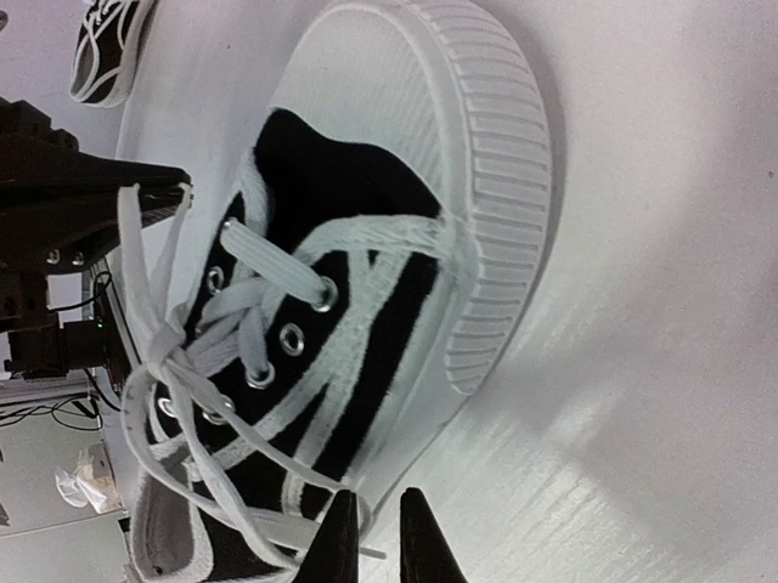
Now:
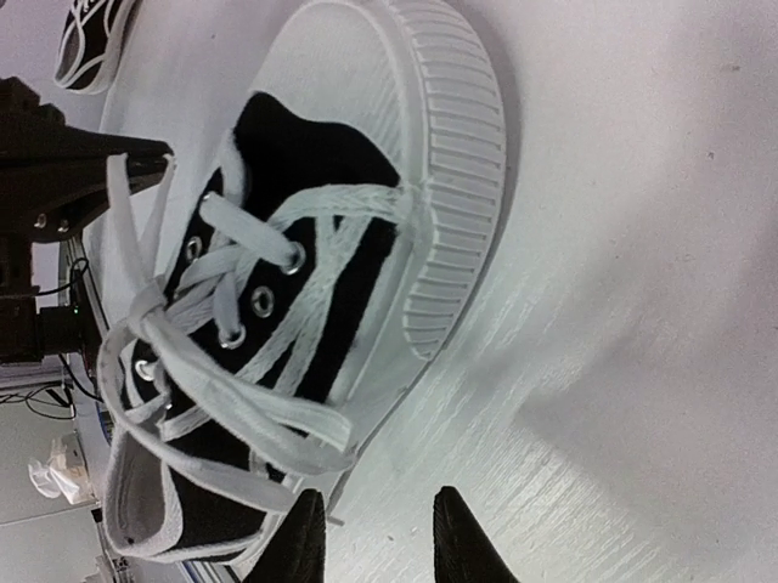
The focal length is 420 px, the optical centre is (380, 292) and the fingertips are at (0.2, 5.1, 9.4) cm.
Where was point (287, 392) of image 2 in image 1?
[322, 435]
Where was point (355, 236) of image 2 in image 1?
[393, 272]
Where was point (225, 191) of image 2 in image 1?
[247, 217]
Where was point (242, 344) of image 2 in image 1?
[271, 383]
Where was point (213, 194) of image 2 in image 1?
[234, 221]
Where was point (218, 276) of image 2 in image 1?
[242, 311]
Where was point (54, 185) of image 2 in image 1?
[63, 221]
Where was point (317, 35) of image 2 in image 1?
[341, 46]
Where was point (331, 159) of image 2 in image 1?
[362, 184]
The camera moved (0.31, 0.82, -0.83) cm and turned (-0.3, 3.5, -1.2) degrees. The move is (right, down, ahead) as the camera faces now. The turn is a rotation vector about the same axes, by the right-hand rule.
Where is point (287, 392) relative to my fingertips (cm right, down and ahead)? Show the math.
Same point in image 1: (322, 435)
Lens distortion: small
Corrected for the turn = (322, 435) rotated by (0.3, -3.5, 1.2) degrees = (293, 433)
Disparity in y = 433 - 392 = 41 px
Pixels from centre = 433 - 292 = 141 px
Depth = (focal length * move down - pixels from centre * move ahead) / disparity = (420 * 0.82 - 141 * (-0.83)) / 41 = (344.4 - (-117.03)) / 41 = 461.43 / 41 = 11.3 cm
Right of the camera ~ -2.6 cm
Down from the camera ~ 2.8 cm
From the fingertips = (right, down, depth) - fingertips = (-2.6, 2.8, 11.3) - (0.2, 5.1, 9.4) = (-2.8, -2.3, 1.9) cm
Between the fingers? no
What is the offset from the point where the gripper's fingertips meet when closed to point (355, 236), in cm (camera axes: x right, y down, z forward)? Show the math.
Same point in image 1: (393, 272)
Lens distortion: small
Corrected for the turn = (393, 272) rotated by (0.3, -3.5, 1.2) degrees = (368, 270)
Disparity in y = 270 - 236 = 34 px
Pixels from centre = 270 - 292 = -22 px
Depth = (focal length * move down - pixels from centre * move ahead) / disparity = (420 * 0.82 - (-22) * (-0.83)) / 34 = (344.4 - 18.26) / 34 = 326.14 / 34 = 9.6 cm
Right of the camera = (x - centre x) * depth / focal length = (355 - 380) * 9.6 / 420 = -0.6 cm
Down from the camera = (y - centre y) * depth / focal length = (236 - 292) * 9.6 / 420 = -1.3 cm
From the fingertips = (right, down, depth) - fingertips = (-0.6, -1.3, 9.6) - (0.2, 5.1, 9.4) = (-0.8, -6.4, 0.2) cm
Between the fingers? no
